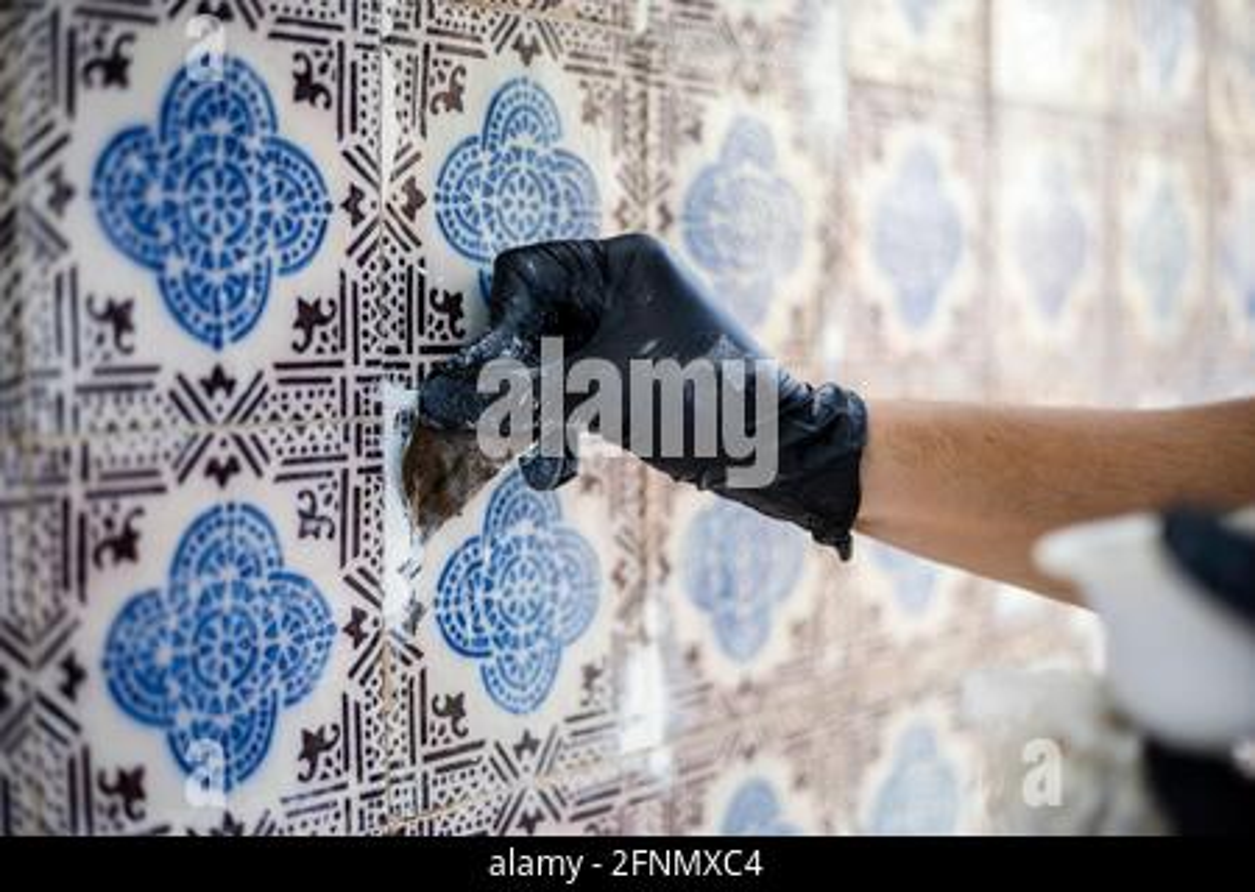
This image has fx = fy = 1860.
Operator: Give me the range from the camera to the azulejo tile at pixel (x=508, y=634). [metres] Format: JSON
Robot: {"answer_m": 0.695}
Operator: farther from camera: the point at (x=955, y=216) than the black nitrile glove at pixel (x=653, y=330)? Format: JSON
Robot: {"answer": true}
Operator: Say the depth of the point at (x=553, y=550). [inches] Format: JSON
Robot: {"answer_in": 27.9}
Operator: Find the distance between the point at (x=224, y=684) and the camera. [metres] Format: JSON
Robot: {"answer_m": 0.622}
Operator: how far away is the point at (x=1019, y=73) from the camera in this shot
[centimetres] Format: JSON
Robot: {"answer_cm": 90.6}
